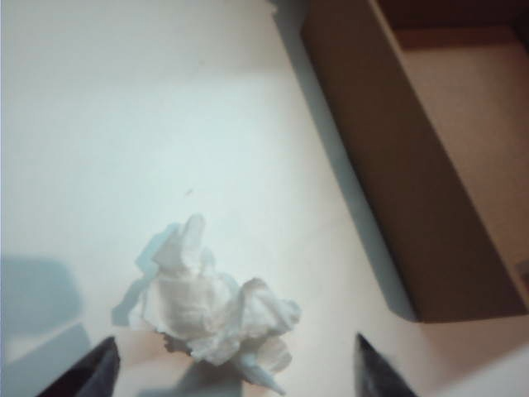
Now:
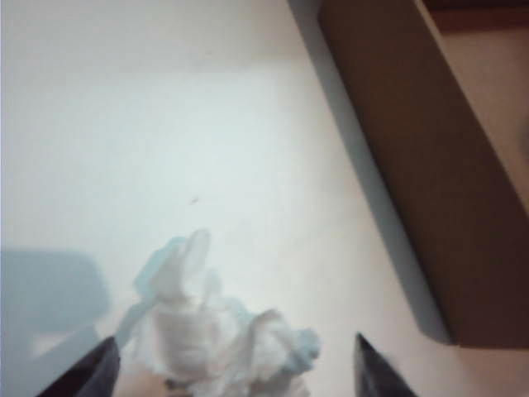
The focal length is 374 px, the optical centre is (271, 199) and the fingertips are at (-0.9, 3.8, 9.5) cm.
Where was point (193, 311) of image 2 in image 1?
[191, 279]
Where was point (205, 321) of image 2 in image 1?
[202, 287]
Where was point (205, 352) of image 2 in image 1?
[202, 313]
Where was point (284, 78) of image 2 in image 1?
[270, 88]
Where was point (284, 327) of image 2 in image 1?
[269, 294]
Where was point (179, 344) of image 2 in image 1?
[180, 306]
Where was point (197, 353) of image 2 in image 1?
[196, 313]
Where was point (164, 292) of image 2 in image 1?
[165, 265]
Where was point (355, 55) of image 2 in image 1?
[333, 69]
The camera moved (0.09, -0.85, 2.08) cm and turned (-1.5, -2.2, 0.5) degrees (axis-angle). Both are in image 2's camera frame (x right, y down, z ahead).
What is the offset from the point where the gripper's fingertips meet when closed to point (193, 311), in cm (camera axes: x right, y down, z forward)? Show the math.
Same point in image 1: (191, 279)
Lens distortion: small
Corrected for the turn = (191, 279) rotated by (1.5, 2.2, -0.5) degrees = (207, 269)
Disparity in y = 269 - 311 = -42 px
Pixels from centre = 269 - 199 = 70 px
Depth = (focal length * move down - pixels from centre * move ahead) / disparity = (374 * (-0.85) - 70 * 2.08) / (-42) = (-317.9 - 145.6) / (-42) = -463.5 / (-42) = 11.0 cm
Right of the camera = (x - centre x) * depth / focal length = (193 - 271) * 11.0 / 374 = -2.3 cm
Down from the camera = (y - centre y) * depth / focal length = (311 - 199) * 11.0 / 374 = 3.3 cm
Offset = (right, down, depth) - fingertips = (-2.3, 3.3, 11.0) - (-0.9, 3.8, 9.5) = (-1.4, -0.5, 1.5) cm
Is that point where the fingertips would close? no
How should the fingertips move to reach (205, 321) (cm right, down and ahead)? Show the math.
Same point in image 1: (202, 287)
Lens distortion: small
Corrected for the turn = (202, 287) rotated by (1.5, 2.2, -0.5) degrees = (218, 277)
Disparity in y = 277 - 321 = -44 px
Pixels from centre = 277 - 199 = 78 px
Depth = (focal length * move down - pixels from centre * move ahead) / disparity = (374 * (-0.85) - 78 * 2.08) / (-44) = (-317.9 - 162.24) / (-44) = -480.14 / (-44) = 10.9 cm
Right of the camera = (x - centre x) * depth / focal length = (205 - 271) * 10.9 / 374 = -1.9 cm
Down from the camera = (y - centre y) * depth / focal length = (321 - 199) * 10.9 / 374 = 3.6 cm
Offset = (right, down, depth) - fingertips = (-1.9, 3.6, 10.9) - (-0.9, 3.8, 9.5) = (-1.0, -0.2, 1.4) cm
Is that point where the fingertips would close? maybe
